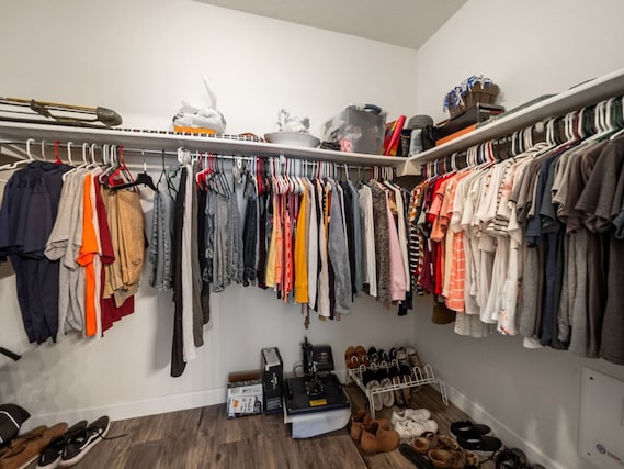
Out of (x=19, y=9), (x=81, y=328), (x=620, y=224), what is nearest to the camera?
(x=620, y=224)

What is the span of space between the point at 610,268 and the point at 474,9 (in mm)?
1818

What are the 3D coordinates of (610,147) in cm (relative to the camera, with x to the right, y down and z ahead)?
(88, -26, 78)

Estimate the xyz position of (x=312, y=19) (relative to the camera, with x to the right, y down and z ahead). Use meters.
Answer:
(-0.01, -1.59, 1.78)

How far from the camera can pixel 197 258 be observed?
119 centimetres

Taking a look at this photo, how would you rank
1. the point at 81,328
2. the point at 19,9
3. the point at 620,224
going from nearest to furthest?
the point at 620,224 → the point at 81,328 → the point at 19,9

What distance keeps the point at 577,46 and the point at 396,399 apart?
221 cm

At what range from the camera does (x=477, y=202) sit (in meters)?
1.13

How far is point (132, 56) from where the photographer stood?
1.47m

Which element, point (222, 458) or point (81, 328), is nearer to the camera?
point (81, 328)

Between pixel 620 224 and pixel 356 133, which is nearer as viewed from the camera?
pixel 620 224

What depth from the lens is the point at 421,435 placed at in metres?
1.51

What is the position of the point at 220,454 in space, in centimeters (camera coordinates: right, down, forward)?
(-52, 123, 131)

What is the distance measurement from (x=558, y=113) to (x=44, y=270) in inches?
93.3

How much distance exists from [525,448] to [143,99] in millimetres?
3060

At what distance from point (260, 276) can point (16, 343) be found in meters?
1.53

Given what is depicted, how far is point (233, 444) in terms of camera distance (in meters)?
1.38

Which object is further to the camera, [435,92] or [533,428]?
[435,92]

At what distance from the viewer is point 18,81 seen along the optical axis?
50.9 inches

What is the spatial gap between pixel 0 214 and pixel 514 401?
2786 mm

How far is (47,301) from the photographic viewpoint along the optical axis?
40.5 inches

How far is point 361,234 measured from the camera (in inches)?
56.5

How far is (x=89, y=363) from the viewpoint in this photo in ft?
4.77
